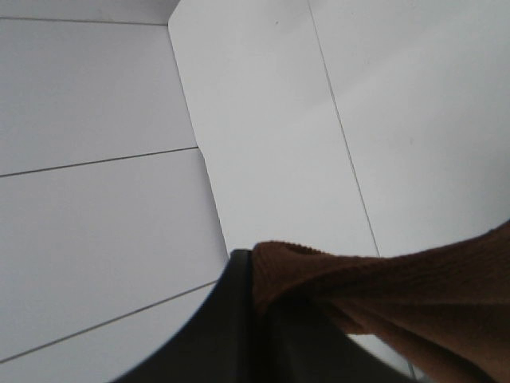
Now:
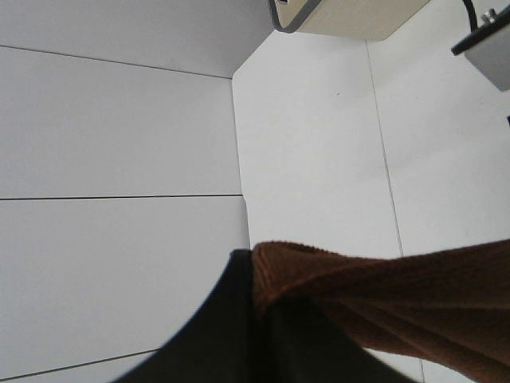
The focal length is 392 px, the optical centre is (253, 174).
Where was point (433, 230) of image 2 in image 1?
[381, 144]
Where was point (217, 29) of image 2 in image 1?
out of view
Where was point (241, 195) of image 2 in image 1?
[197, 148]
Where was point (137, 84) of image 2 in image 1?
[65, 41]
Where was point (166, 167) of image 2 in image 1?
[112, 127]
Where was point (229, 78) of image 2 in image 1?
[165, 25]
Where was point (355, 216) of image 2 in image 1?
[309, 146]
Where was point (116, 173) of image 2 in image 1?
[59, 140]
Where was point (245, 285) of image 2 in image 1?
on the gripper
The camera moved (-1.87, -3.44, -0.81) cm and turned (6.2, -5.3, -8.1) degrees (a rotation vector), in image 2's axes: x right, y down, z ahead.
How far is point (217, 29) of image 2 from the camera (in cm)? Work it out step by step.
Same point in image 1: out of view, so can't triangulate
Estimated depth ≈ 127.0 cm
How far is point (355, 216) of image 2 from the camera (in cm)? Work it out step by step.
Same point in image 1: (309, 146)
Lens distortion: small
With the camera's turn undone = (309, 146) rotated by (-6.2, 5.3, 8.1) degrees = (347, 199)
Parallax in y = 199 − 216 = -17 px
Pixels from centre = 199 − 174 = 25 px
Depth = (focal length × move down − pixels from centre × move ahead) ÷ parallax = (392 × (-3.44) − 25 × (-0.81)) ÷ (-17) = (-1348.48 − (-20.25)) ÷ (-17) = -1328.23 ÷ (-17) = 78.1 cm
